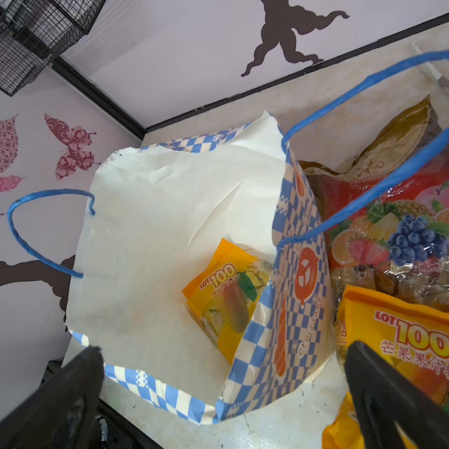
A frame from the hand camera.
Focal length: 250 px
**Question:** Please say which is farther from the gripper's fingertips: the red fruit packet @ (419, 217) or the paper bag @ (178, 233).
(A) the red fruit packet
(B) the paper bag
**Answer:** B

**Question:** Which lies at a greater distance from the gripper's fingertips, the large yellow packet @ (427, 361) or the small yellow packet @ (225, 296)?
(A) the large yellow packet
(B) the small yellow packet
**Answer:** B

